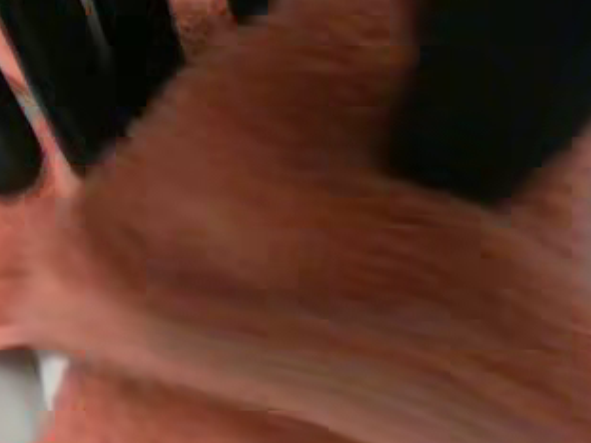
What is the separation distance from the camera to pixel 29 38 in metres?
0.128

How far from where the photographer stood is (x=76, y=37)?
130 mm

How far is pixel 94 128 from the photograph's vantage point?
0.436 ft

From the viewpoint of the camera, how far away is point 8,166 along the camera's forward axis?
121 millimetres

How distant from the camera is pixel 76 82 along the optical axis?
131 mm
